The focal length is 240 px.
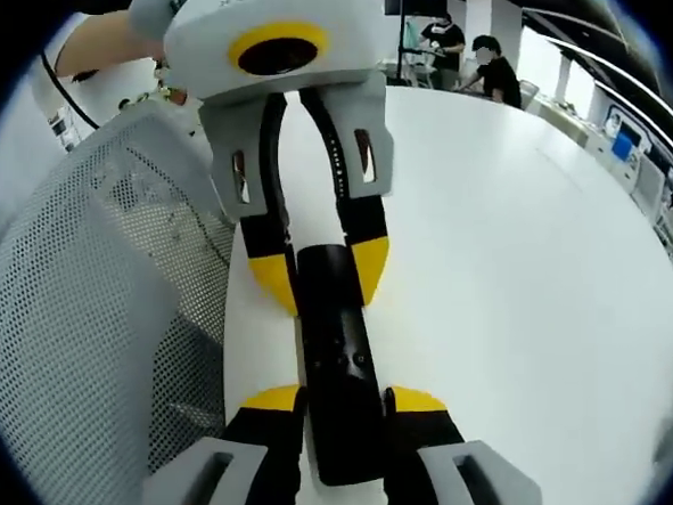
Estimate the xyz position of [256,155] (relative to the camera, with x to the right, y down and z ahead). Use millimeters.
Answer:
(-38, -47, 105)

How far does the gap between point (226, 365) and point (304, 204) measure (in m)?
0.154

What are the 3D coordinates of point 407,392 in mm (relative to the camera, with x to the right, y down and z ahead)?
(31, 60, 88)

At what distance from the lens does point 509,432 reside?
0.085m

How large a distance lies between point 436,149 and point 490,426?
1.072 ft

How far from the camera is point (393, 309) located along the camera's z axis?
0.492 feet

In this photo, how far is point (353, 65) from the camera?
0.233ft

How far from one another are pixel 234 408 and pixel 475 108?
786 millimetres

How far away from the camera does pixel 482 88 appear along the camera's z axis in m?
1.475

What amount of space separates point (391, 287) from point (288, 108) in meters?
0.478

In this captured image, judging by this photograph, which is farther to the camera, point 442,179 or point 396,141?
point 396,141

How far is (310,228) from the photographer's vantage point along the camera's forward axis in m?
0.201

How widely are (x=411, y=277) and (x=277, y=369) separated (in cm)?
11.0

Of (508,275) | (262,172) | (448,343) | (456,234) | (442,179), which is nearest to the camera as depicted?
(262,172)

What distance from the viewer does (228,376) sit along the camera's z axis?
0.124 metres

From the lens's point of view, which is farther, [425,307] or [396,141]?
[396,141]

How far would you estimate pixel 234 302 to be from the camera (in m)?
0.159

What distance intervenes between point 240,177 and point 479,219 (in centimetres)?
20.8

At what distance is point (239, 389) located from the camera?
0.391 ft

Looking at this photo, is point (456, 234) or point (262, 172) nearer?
point (262, 172)

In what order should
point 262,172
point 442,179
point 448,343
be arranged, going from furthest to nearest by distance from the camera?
point 442,179 → point 448,343 → point 262,172

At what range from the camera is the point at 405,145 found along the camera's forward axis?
0.303m

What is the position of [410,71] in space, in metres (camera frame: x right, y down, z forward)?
(0.605, -1.550, 1.533)
